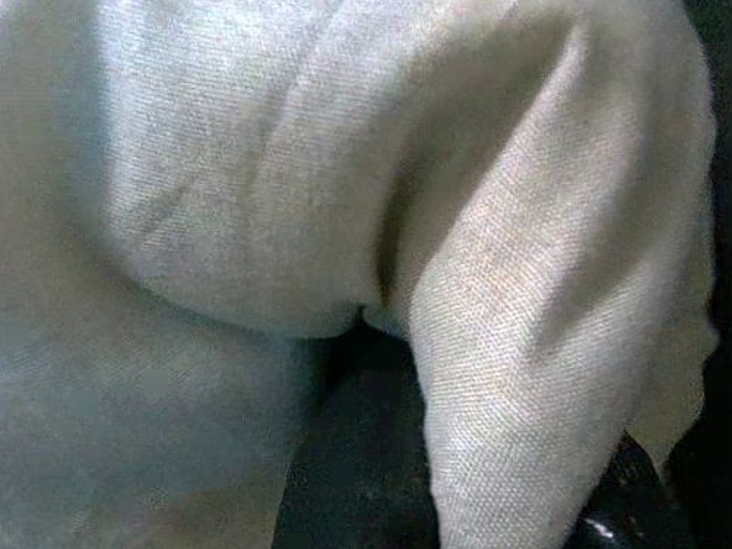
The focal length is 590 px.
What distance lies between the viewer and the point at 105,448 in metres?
0.08

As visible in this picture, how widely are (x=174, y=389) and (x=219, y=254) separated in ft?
0.07

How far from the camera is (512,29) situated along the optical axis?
5.4cm

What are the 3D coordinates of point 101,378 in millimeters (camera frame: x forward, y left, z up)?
(70, 30, -12)

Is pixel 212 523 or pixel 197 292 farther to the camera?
pixel 212 523

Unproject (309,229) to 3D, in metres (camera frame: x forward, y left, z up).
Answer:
(0.061, 0.006, 0.004)

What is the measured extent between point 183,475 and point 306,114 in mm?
53

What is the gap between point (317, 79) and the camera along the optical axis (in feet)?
0.19

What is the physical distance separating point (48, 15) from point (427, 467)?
0.192 ft

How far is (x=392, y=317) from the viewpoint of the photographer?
0.07 meters

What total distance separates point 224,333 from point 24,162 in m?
0.03

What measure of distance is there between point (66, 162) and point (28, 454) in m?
0.04

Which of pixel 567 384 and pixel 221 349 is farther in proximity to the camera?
pixel 221 349

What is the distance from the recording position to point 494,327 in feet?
0.18

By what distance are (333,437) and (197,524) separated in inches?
1.41

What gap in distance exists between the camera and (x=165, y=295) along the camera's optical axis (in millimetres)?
67

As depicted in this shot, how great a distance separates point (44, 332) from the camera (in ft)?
0.22

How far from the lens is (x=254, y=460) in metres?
0.09

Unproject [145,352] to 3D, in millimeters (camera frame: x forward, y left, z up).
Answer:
(72, 26, -9)

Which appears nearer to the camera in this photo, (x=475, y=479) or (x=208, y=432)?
(x=475, y=479)

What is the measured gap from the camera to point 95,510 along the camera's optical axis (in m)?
0.08
